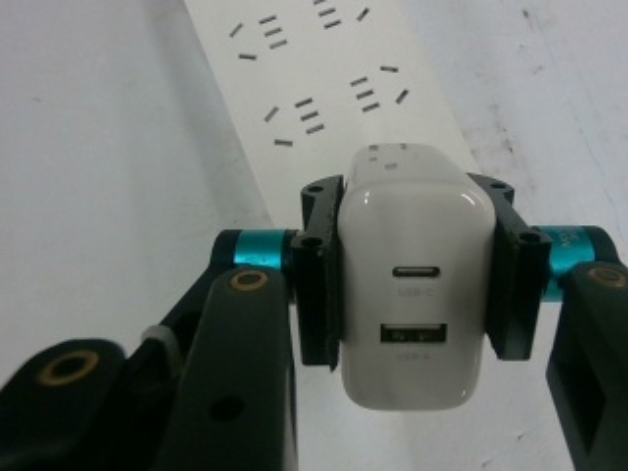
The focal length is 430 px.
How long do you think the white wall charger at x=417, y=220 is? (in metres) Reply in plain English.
The physical length of the white wall charger at x=417, y=220 comes to roughly 0.062m.
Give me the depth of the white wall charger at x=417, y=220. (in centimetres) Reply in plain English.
The camera is separated from the white wall charger at x=417, y=220 by 8.4cm.
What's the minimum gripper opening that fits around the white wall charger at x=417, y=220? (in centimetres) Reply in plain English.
The breadth of the white wall charger at x=417, y=220 is about 3.0cm.
